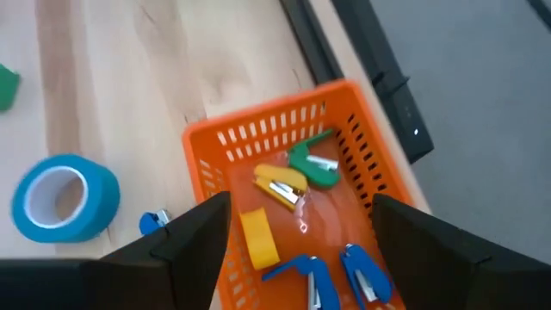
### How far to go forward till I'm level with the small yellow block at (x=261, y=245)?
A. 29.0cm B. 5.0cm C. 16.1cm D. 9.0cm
B. 5.0cm

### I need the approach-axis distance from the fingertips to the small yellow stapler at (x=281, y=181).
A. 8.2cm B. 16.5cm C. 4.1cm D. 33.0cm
A. 8.2cm

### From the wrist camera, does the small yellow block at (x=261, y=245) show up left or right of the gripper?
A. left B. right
A. left

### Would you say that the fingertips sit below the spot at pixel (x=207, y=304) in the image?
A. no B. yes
A. no

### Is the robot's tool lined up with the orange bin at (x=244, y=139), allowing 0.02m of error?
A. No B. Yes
A. No

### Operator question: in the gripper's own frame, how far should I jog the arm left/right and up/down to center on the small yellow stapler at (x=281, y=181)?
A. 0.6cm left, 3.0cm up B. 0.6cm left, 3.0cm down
B. 0.6cm left, 3.0cm down

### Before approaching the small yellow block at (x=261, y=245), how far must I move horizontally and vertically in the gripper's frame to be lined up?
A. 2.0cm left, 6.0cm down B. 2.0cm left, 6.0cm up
A. 2.0cm left, 6.0cm down

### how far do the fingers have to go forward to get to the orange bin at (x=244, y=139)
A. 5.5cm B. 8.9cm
B. 8.9cm

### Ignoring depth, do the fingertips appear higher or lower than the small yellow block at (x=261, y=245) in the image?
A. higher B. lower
A. higher

